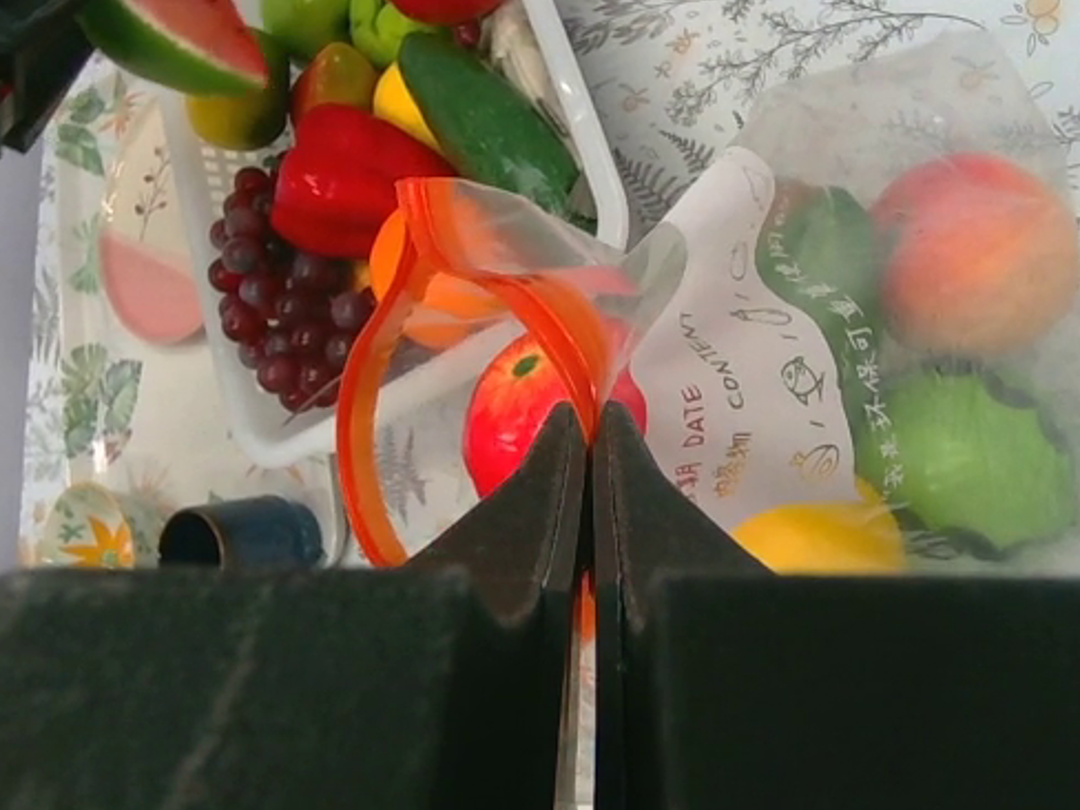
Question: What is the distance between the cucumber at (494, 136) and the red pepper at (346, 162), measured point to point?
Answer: 8.9 cm

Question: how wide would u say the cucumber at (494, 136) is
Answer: 4.4 cm

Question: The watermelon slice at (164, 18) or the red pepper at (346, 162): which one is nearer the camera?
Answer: The watermelon slice

